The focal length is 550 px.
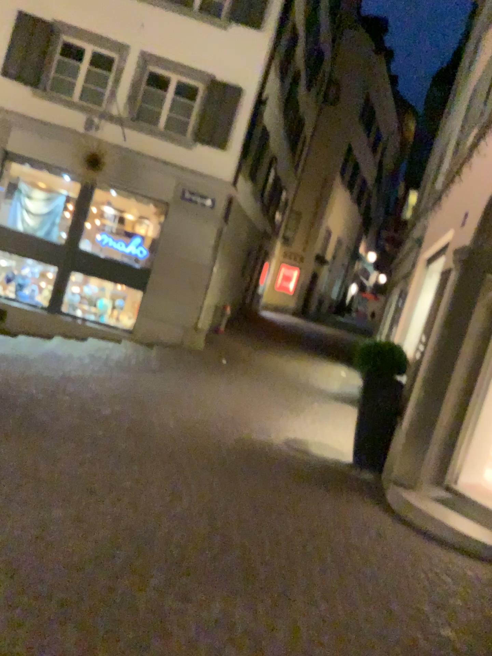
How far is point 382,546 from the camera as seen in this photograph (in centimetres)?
380

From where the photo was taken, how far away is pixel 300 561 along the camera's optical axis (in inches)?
126

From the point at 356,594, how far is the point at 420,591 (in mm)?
498

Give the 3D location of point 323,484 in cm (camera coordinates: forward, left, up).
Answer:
(496, -70, -147)

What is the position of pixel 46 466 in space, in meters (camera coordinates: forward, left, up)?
(3.76, 1.36, -0.99)

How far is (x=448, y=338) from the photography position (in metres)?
4.91

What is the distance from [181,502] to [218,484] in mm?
613

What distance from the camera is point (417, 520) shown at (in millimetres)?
4504

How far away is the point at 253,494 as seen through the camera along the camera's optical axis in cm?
422

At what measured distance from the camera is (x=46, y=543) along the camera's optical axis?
8.72 ft

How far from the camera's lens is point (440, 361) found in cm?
498

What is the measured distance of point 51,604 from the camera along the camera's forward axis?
2.15 m

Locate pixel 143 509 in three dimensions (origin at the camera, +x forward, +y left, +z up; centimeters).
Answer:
(339, 63, -117)

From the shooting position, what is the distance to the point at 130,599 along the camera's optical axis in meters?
2.34

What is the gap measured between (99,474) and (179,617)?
1.73 metres
